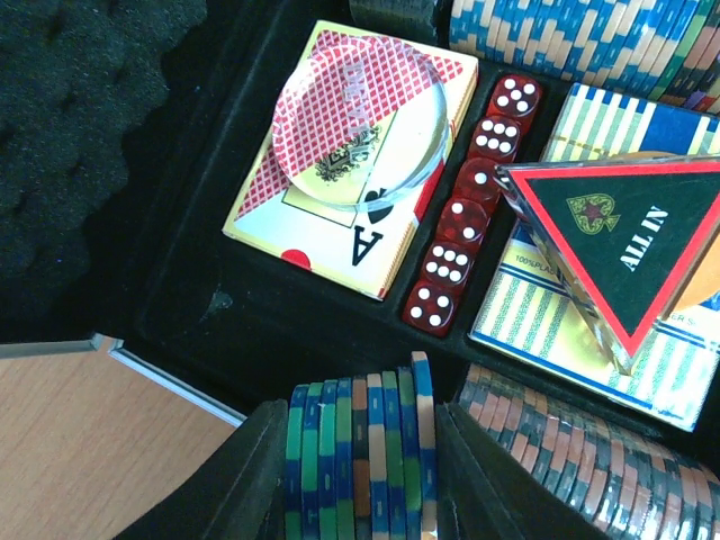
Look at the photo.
Q: How far from the camera would you say pixel x=295, y=288 is? Roughly is fine.
A: The camera is 0.17 m from pixel x=295, y=288.
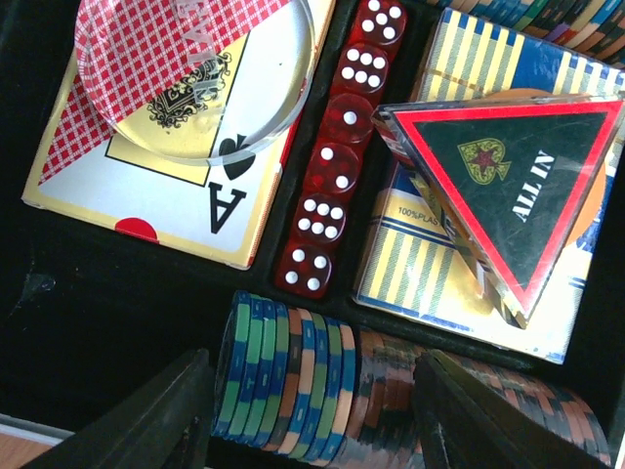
Q: How far from the camera would you say pixel x=607, y=326 is? Roughly is fine.
A: The camera is 0.11 m from pixel x=607, y=326.
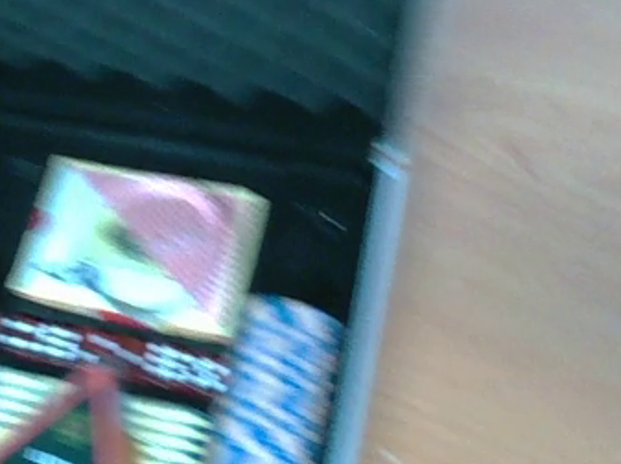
Q: How far from the camera would you say pixel x=435, y=91 is? Roughly is fine.
A: The camera is 0.37 m from pixel x=435, y=91.
